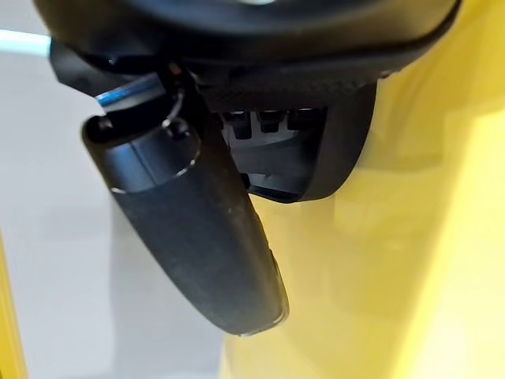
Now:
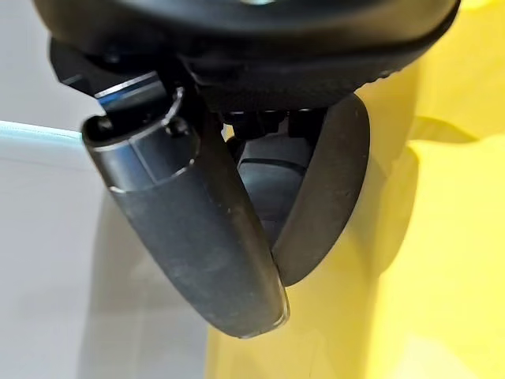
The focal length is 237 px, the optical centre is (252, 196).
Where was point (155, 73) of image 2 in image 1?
on the gripper
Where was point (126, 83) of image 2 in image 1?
moved
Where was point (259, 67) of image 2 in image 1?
on the gripper
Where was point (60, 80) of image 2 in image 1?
on the gripper
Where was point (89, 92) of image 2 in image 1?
on the gripper
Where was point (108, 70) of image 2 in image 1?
on the gripper
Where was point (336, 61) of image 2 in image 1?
on the gripper
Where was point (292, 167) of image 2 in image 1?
moved
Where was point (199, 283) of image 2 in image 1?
on the gripper
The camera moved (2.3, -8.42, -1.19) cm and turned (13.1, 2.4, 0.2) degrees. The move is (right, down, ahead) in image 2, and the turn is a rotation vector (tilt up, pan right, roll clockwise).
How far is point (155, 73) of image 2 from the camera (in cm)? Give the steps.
Same point in image 1: it moves with the camera, so can't triangulate
Estimated depth ≈ 5.0 cm
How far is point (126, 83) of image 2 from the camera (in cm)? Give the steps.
Same point in image 1: it moved, so can't triangulate
Estimated depth ≈ 5.2 cm
